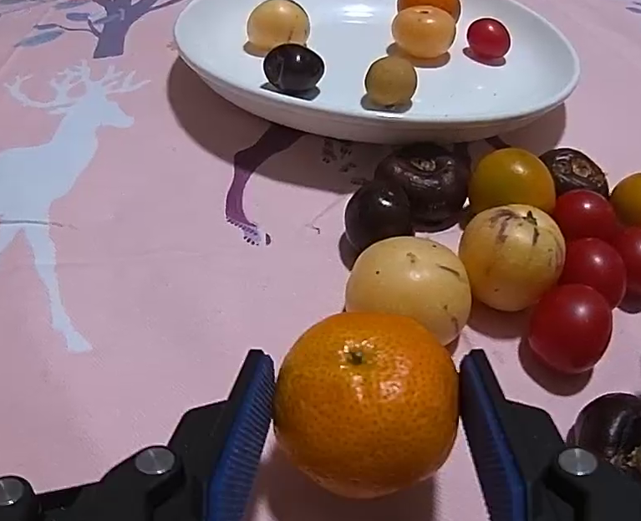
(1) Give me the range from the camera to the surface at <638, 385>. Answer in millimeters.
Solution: 164 mm
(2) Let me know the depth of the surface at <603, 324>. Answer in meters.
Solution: 0.155 m
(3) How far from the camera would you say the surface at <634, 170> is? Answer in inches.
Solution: 10.1 in
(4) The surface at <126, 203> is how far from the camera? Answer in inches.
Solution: 8.9 in
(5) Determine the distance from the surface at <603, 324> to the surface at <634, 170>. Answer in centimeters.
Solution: 15.3 cm
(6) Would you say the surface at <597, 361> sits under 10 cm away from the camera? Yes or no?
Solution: No
